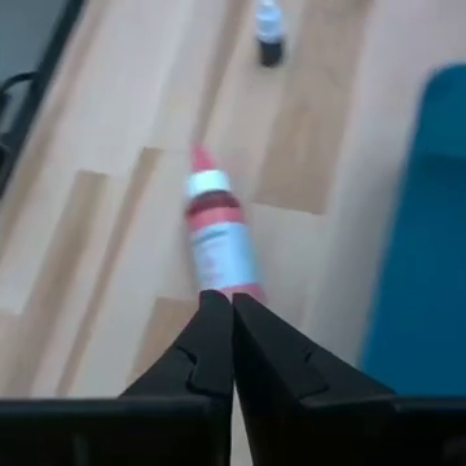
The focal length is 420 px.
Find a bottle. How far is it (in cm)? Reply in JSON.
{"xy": [220, 238], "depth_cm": 22.6}
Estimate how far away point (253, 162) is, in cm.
28.4
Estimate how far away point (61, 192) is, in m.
0.309
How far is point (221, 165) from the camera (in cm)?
28.8
